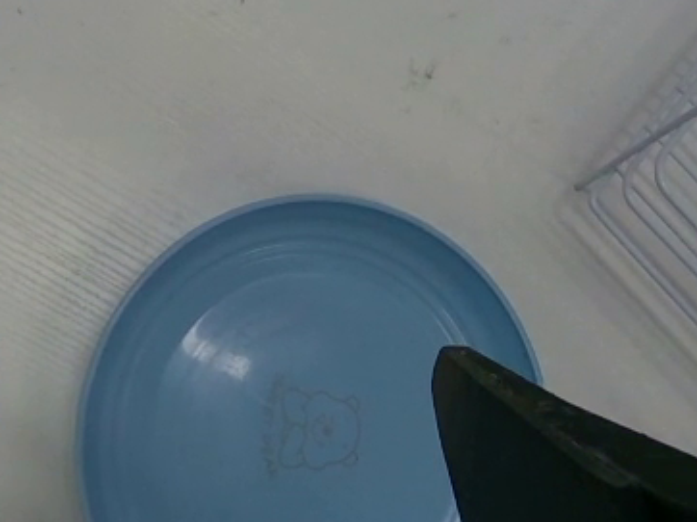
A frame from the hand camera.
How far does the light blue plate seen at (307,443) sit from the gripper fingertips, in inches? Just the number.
7.0
